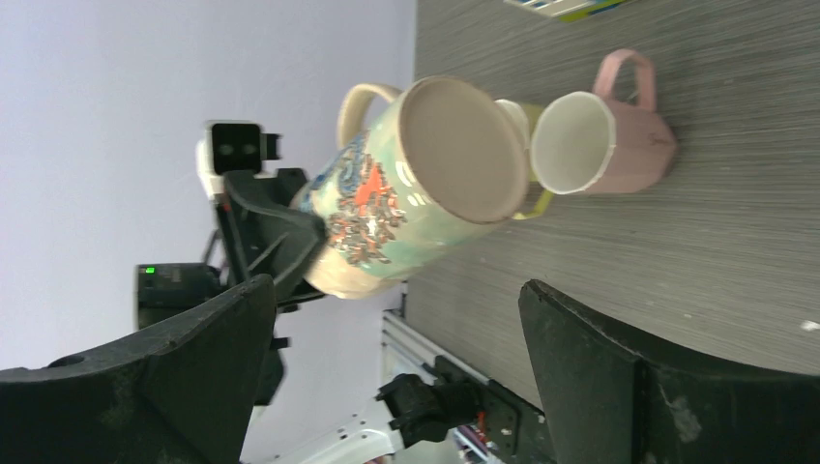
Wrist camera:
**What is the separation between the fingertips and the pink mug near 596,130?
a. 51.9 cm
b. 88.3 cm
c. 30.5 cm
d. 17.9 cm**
c. 30.5 cm

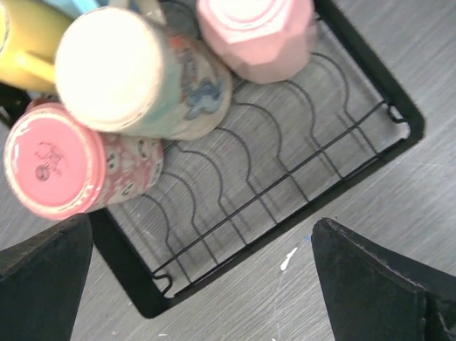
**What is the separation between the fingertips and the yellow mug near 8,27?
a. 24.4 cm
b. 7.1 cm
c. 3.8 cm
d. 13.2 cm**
a. 24.4 cm

